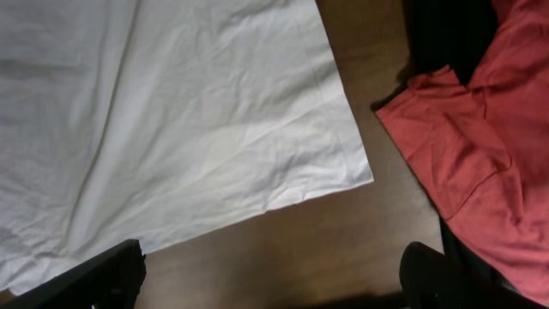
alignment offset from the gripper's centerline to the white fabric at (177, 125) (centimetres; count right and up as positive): (-12.4, -4.5)
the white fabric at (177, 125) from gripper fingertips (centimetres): 30.0
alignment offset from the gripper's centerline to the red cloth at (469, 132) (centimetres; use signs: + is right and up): (20.0, -2.6)
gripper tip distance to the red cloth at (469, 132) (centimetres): 28.0
